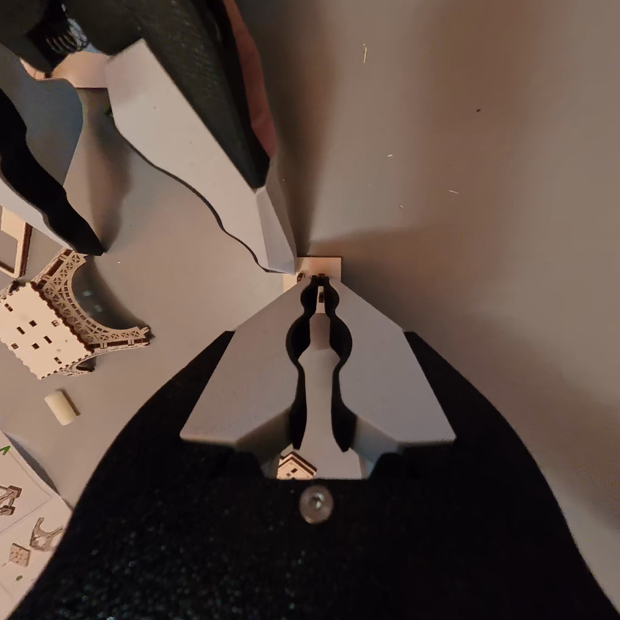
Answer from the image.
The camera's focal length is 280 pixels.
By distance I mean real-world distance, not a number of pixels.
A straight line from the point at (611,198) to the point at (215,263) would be 19 centimetres long.
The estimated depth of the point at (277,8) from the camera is 12 centimetres.
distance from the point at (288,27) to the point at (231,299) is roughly 13 centimetres
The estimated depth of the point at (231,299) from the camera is 17 centimetres.
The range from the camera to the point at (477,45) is 11 centimetres.
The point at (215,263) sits 16 centimetres from the camera.
